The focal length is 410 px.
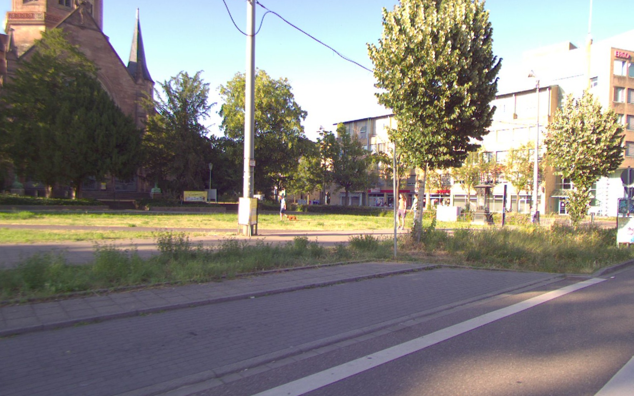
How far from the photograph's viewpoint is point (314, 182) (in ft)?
199

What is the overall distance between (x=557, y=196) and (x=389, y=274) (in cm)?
6997

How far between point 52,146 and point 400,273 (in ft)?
111

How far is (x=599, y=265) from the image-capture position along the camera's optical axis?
399 inches

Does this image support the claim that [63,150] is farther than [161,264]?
Yes

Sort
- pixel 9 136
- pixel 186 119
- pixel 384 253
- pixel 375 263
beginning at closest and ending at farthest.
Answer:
1. pixel 375 263
2. pixel 384 253
3. pixel 9 136
4. pixel 186 119

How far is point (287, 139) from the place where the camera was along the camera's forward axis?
41.5 meters

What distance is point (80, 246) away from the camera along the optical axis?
1000cm

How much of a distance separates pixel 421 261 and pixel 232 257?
4.47m

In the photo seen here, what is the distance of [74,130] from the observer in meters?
33.9

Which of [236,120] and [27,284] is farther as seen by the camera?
[236,120]

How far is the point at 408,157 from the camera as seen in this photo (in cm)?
1281

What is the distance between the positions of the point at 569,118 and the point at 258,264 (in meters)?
19.8

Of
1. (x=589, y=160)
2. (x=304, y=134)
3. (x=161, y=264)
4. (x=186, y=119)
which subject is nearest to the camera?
(x=161, y=264)

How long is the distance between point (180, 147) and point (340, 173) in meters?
19.4

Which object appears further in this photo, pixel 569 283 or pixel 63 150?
pixel 63 150

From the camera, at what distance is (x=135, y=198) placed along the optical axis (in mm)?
44048

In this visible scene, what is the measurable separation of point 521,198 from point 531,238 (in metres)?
61.4

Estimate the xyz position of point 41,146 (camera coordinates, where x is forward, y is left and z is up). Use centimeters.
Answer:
(3318, 2170, 386)

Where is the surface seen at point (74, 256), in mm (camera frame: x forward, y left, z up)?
(8678, 5022, -1166)

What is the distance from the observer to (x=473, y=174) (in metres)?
70.1

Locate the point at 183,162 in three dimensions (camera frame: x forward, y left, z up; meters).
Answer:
(42.68, 13.60, 3.48)

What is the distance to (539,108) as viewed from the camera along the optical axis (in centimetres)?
6709
